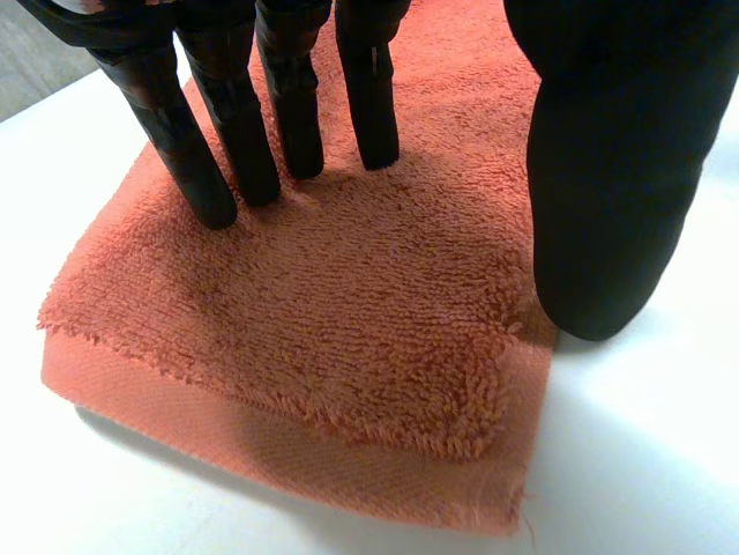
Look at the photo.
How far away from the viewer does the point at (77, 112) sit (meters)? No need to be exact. 0.46m.
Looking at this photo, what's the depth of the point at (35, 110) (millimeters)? Close to 573mm.
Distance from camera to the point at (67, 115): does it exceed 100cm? No.
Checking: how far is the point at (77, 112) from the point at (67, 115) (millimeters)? 19mm
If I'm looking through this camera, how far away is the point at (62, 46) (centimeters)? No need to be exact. Maybe 64cm.
